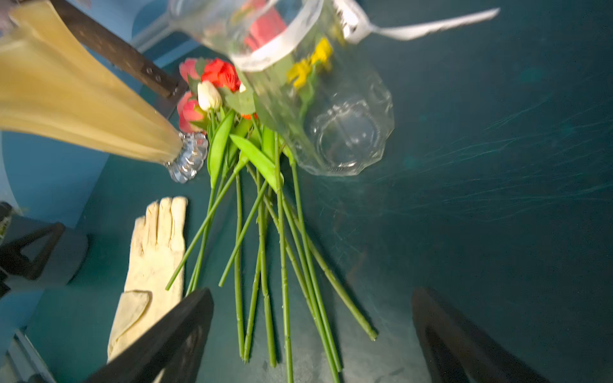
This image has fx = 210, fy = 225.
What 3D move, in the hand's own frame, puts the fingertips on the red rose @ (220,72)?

14.6 centimetres left, 8.1 centimetres up and 33.1 centimetres forward to get there.

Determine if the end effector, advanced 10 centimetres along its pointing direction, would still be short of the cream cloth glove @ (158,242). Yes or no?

Yes.

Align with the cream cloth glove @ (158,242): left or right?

I'd say left.

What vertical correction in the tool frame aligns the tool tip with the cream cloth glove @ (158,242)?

For the arm to point straight at the cream cloth glove @ (158,242), its up/down shift in the tool frame is 15.0 centimetres down.

